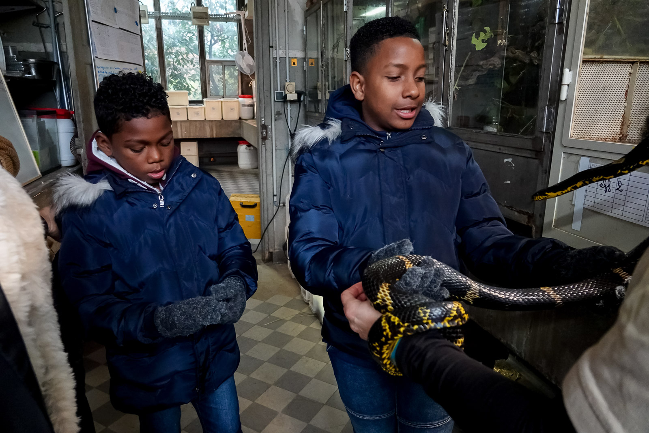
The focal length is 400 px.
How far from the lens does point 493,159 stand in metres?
2.11

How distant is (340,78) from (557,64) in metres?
2.03

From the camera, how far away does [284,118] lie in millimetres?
3963

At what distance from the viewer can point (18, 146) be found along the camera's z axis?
2.54 m

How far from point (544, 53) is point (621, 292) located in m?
1.21

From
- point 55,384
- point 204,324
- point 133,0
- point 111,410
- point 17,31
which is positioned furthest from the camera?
point 17,31

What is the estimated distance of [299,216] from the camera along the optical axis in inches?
44.9

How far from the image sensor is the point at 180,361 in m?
1.28

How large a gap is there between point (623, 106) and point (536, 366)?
44.1 inches

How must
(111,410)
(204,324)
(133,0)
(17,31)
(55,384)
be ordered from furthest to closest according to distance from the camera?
(17,31), (133,0), (111,410), (204,324), (55,384)

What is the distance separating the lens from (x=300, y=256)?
43.8 inches

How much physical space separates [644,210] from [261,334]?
231cm

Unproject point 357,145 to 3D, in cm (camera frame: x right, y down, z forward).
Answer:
(10, -21, 121)

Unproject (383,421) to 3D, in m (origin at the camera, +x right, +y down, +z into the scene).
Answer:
(0.18, 0.62, 1.23)

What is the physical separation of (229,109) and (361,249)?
8.25 m

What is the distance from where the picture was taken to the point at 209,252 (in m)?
1.36

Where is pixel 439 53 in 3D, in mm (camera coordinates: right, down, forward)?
(683, -968, 2396)

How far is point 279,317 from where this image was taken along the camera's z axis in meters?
3.11

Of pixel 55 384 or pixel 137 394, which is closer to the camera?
pixel 55 384

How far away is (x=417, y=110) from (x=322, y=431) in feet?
5.23

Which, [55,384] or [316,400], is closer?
[55,384]

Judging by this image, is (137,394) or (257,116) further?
(257,116)

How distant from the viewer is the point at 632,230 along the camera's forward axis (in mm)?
1452
